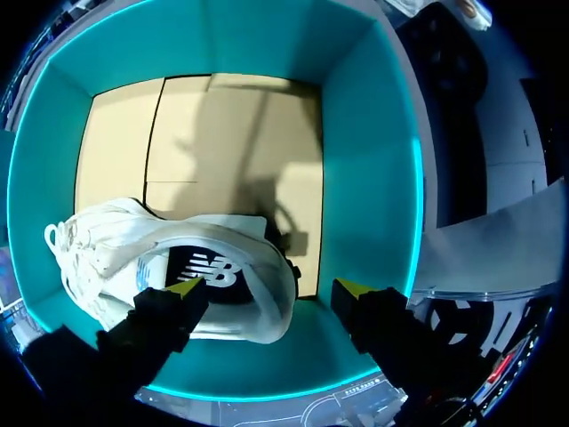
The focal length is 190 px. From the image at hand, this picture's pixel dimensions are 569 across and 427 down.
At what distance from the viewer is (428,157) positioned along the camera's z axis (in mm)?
273

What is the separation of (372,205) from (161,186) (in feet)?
0.701

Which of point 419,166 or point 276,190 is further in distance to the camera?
point 276,190

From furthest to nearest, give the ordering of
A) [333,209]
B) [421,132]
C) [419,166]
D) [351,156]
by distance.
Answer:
1. [421,132]
2. [333,209]
3. [351,156]
4. [419,166]

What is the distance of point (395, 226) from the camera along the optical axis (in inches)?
4.24

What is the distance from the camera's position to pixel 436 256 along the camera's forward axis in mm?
288

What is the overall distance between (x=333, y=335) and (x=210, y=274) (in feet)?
0.424

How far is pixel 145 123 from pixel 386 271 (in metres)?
0.292

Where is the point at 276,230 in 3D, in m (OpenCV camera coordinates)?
(-0.002, 0.020, 0.213)

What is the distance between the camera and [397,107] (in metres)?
0.095

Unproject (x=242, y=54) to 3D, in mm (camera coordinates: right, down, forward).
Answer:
(-40, -177, 152)

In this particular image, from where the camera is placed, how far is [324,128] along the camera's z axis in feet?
0.694

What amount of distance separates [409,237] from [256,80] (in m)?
0.237

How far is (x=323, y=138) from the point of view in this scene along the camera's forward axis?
21.7 cm

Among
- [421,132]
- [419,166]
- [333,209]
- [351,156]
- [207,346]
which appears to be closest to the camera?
[419,166]

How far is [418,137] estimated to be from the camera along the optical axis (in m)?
0.088

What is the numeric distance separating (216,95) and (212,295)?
8.76 inches

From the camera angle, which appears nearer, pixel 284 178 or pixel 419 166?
pixel 419 166

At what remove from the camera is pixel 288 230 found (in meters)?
0.216

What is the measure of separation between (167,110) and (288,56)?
0.157 m

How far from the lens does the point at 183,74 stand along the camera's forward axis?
0.172 meters

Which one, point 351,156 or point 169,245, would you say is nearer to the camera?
point 169,245

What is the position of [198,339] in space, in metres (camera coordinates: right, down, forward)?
(-0.070, 0.111, 0.127)
